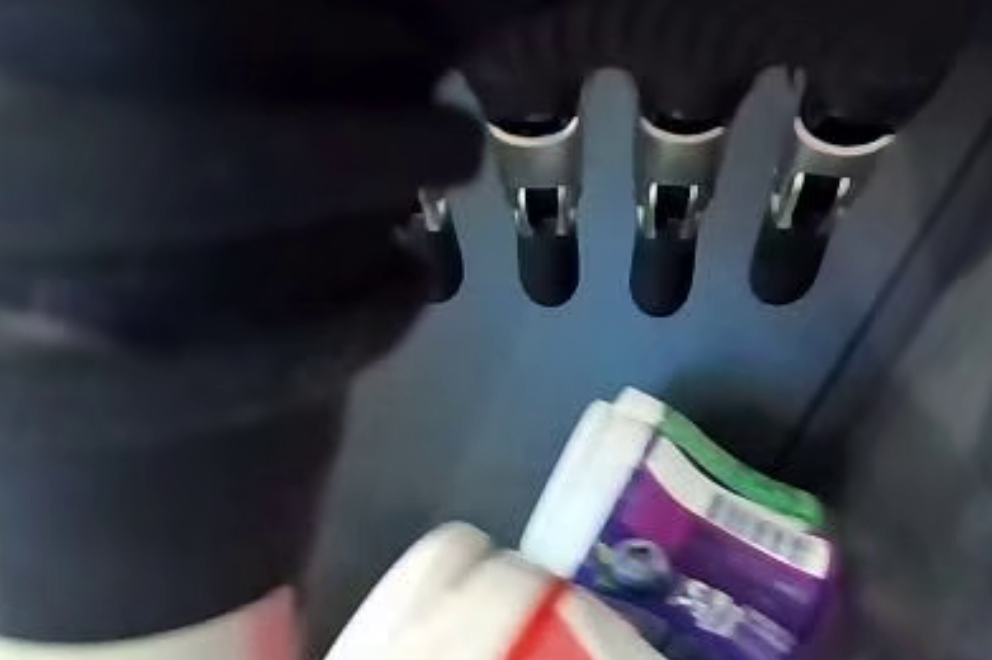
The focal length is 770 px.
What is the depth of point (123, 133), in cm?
4.5
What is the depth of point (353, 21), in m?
0.049
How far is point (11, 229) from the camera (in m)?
0.046
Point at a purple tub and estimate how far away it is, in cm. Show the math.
Pixel: (716, 567)
Edge pixels: (559, 461), (823, 628)
Size in the image = sqrt((823 - 559)**2 + (628 - 461)**2) = 312 px
Actual size ~ 10.3 cm
Depth = focal length * actual size / size in the image = 770 * 10.3 / 312 = 25.4 cm
